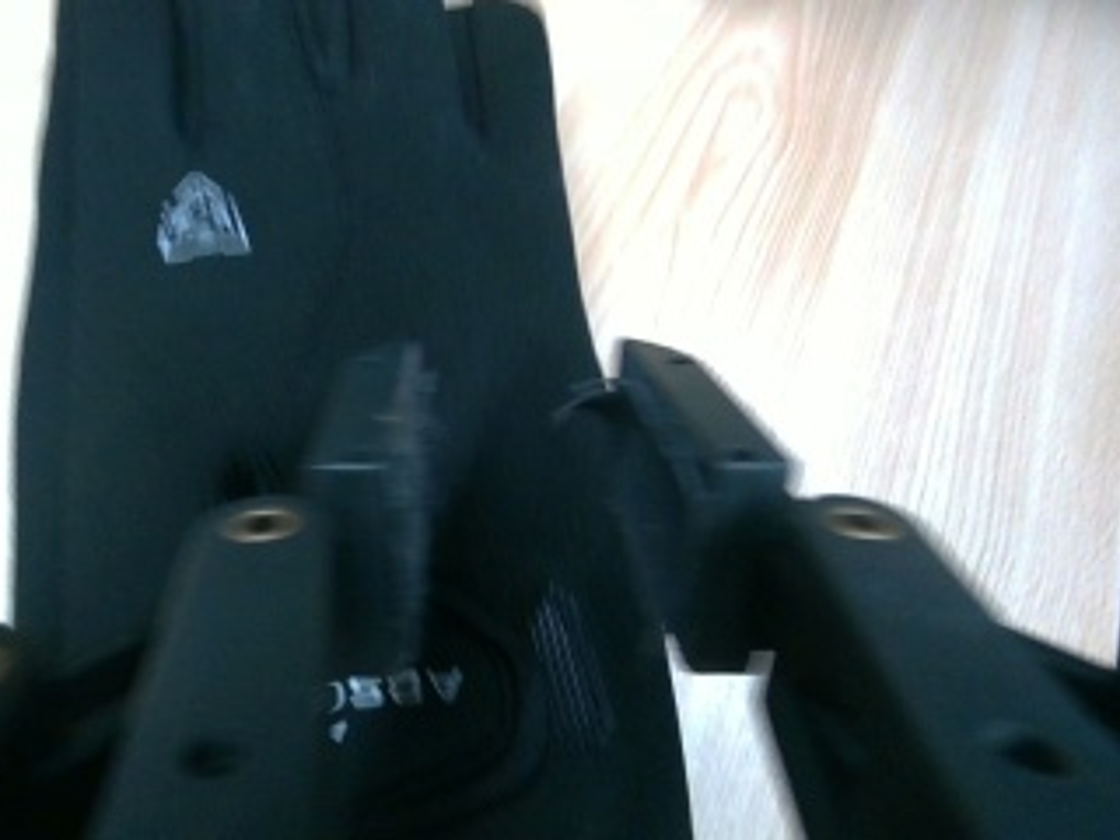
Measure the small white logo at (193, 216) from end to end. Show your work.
Actual size ≈ 1.5 cm
Opposite edges: (162, 221), (235, 211)
Size in the image = sqrt((235 - 162)^2 + (221 - 211)^2) = 74 px
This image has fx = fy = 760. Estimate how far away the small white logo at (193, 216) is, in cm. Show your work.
Depth = focal length * actual size / size in the image = 760 * 1.5 / 74 = 15.4 cm
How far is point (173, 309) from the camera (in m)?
0.144
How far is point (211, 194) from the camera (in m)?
0.159
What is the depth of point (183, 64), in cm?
16.9
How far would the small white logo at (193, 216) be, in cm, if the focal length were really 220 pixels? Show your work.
Depth = focal length * actual size / size in the image = 220 * 1.5 / 74 = 4.5 cm
